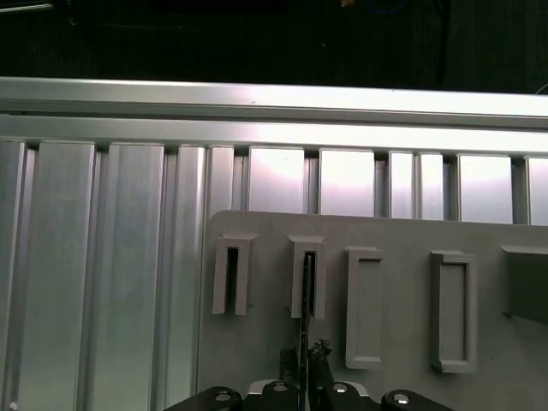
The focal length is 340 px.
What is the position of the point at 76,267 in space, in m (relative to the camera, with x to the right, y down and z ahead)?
(-0.106, 0.031, 0.181)

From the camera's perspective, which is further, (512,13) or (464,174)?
(512,13)

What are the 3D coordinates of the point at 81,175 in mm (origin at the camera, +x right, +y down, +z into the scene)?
(-105, -19, 185)

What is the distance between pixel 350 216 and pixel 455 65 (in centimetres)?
106.2

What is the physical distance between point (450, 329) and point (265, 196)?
117 millimetres

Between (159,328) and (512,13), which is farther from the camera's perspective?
(512,13)

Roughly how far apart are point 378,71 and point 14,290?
1.029 metres

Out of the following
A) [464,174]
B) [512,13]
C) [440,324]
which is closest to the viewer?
[440,324]

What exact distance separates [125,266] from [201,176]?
6.4 centimetres

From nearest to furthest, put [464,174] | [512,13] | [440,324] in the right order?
[440,324]
[464,174]
[512,13]

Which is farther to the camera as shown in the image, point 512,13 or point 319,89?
point 512,13

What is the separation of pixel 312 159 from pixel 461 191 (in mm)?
86

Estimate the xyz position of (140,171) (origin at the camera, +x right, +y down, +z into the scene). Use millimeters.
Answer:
(-72, -21, 186)

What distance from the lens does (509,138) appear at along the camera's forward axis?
0.192 m

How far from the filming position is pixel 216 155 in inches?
7.38

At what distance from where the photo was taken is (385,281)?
178 millimetres

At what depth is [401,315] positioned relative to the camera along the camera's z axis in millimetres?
174

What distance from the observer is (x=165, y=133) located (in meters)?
0.187

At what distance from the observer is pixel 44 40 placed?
0.974 metres

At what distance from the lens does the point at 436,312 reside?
0.173 m

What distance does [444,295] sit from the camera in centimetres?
17.1

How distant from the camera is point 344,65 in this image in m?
0.988
